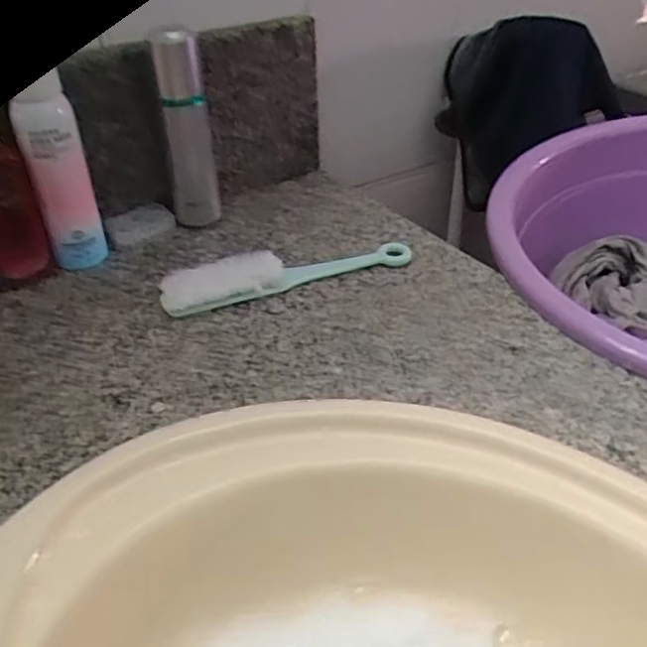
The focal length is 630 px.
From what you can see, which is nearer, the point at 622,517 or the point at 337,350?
the point at 622,517

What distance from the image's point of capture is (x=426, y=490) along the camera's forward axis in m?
0.36

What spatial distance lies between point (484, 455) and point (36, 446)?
0.27 m

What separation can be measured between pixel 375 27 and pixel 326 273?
0.35 metres

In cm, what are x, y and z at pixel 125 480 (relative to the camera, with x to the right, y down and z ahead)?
(-10.9, 8.7, 34.8)

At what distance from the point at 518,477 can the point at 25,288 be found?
0.40 meters

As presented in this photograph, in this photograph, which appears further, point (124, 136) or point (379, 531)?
point (124, 136)

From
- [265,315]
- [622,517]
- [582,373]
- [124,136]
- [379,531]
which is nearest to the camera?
[622,517]

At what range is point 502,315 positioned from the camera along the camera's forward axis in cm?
47.7

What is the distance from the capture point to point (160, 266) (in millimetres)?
546

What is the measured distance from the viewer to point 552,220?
67.3cm

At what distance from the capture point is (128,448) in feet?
1.21

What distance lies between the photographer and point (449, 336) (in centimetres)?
45.9

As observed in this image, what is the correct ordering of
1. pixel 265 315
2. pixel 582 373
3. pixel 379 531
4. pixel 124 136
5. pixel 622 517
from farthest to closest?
pixel 124 136
pixel 265 315
pixel 582 373
pixel 379 531
pixel 622 517

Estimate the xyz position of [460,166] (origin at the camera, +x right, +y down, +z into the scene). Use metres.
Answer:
(0.159, -0.182, 0.727)

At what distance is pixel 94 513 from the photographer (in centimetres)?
33.4

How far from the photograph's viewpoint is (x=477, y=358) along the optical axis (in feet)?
1.44

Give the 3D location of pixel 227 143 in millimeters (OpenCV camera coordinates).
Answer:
(-93, -175, 612)

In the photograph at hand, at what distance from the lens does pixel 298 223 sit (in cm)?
59.5

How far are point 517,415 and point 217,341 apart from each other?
0.21 m

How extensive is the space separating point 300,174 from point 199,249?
0.17 metres

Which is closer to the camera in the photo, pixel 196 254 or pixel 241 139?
pixel 196 254

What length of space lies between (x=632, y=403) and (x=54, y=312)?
1.390ft
